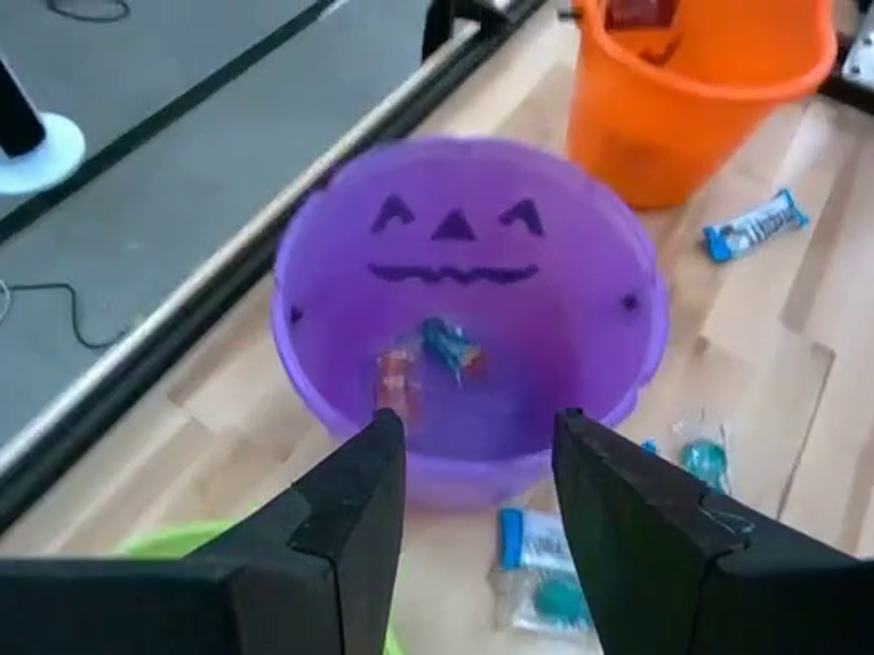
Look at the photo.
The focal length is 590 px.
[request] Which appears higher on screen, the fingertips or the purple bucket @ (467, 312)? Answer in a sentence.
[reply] The purple bucket @ (467, 312) is higher in the picture.
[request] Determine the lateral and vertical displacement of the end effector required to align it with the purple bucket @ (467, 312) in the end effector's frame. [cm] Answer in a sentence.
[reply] It's 1.5 cm right and 6.5 cm down in the gripper's frame.
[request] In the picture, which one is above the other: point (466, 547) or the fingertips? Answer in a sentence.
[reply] In the picture, the fingertips are above point (466, 547).
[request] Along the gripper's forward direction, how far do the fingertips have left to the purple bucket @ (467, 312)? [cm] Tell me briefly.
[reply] Estimated 27.5 cm.
